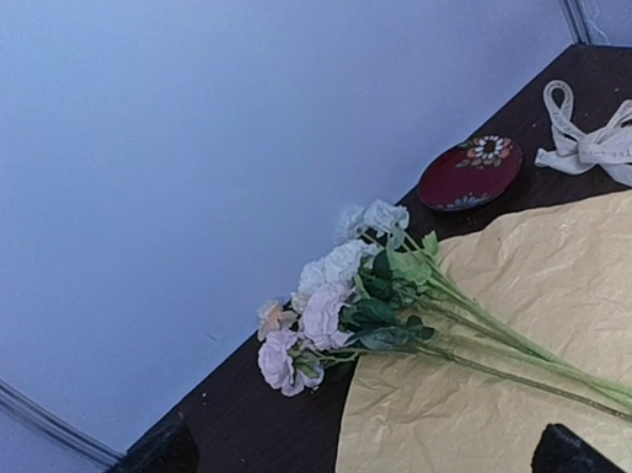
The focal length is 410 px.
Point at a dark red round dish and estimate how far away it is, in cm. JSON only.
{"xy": [469, 175], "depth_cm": 56.4}
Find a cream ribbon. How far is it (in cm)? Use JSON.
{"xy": [614, 146], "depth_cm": 40.9}
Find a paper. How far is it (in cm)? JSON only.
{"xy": [625, 281], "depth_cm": 32.5}
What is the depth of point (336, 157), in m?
0.576
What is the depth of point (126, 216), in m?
0.476
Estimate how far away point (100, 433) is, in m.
0.542
